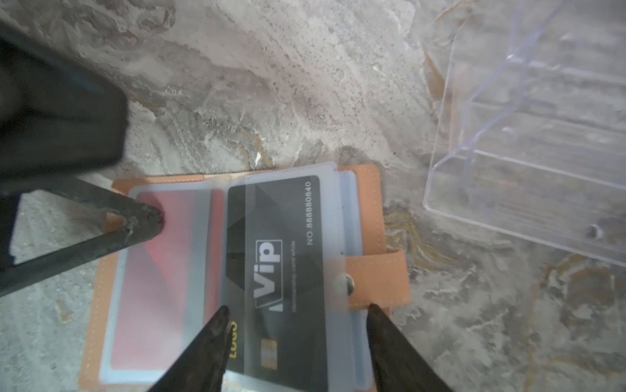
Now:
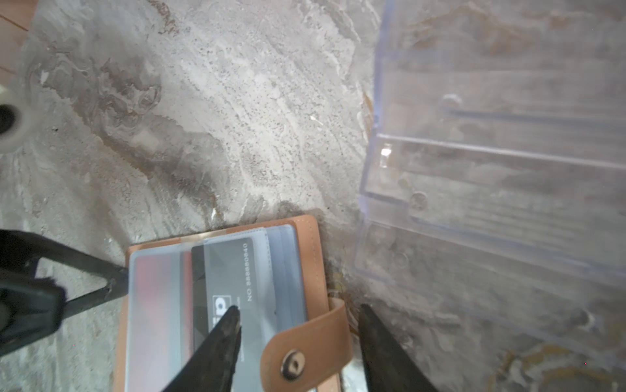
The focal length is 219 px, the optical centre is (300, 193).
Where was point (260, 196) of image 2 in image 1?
[318, 140]
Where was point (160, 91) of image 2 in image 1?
[173, 14]
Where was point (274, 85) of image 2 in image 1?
[331, 31]
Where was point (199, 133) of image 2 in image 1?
[235, 68]
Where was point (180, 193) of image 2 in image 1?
[208, 134]
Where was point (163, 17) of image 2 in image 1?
out of view
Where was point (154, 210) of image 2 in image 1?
[166, 154]
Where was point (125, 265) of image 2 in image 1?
moved
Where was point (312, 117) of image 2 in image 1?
[375, 67]
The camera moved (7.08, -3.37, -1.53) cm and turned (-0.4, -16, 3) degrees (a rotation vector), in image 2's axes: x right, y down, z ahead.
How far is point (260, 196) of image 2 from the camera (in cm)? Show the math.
Match in image 1: (318, 140)
Lens distortion: small
Corrected for the turn = (318, 140) rotated by (0.4, 16, -3) degrees = (380, 132)
Parallax in x = 380 - 260 = 120 px
Pixels from centre = 380 - 300 = 80 px
Depth = (focal length * move right - pixels from centre * move ahead) / parallax = (219 * 7.08 - 80 * (-1.53)) / 120 = (1550.52 - (-122.4)) / 120 = 1672.92 / 120 = 13.9 cm
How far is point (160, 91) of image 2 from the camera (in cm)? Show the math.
Match in image 1: (173, 14)
Lens distortion: small, but non-square pixels can throw off triangulation
Depth by eye ≈ 18.8 cm
